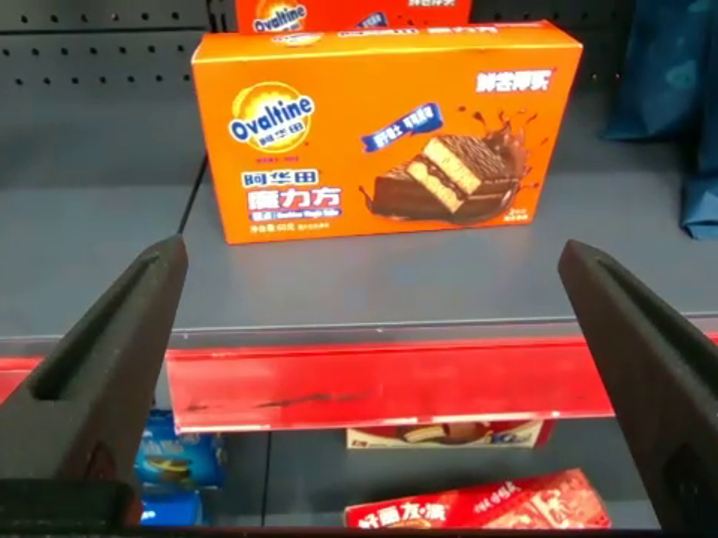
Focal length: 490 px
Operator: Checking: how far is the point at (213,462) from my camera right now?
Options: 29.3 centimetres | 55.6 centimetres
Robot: 55.6 centimetres
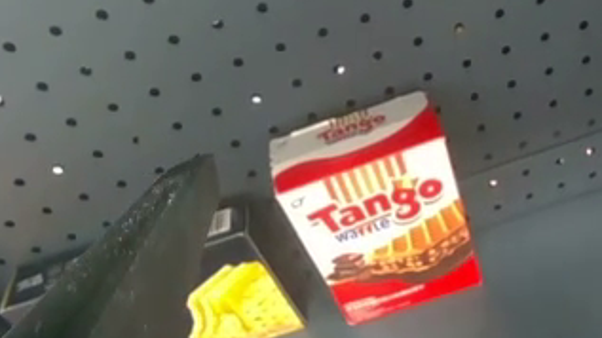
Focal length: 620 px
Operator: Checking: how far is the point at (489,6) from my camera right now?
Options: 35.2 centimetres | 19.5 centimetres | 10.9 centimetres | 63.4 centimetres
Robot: 35.2 centimetres
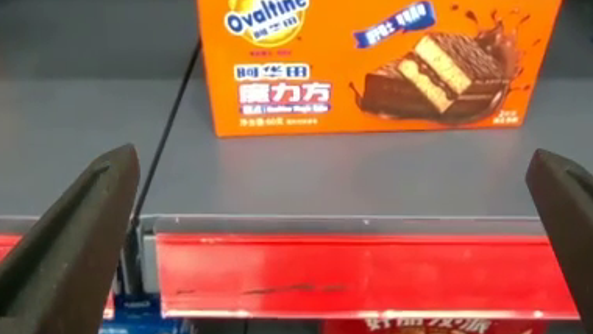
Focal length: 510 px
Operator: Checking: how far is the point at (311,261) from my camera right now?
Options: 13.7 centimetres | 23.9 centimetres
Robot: 23.9 centimetres
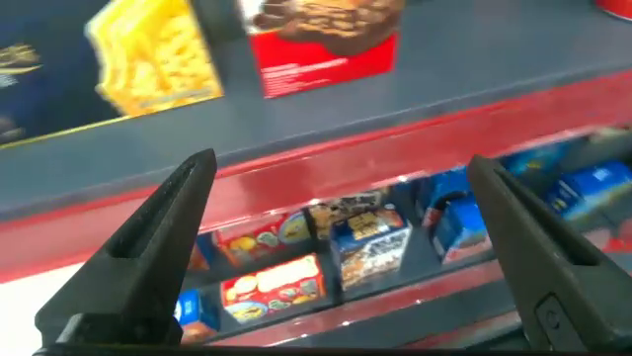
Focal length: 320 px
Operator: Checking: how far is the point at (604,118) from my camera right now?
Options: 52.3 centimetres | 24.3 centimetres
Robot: 24.3 centimetres
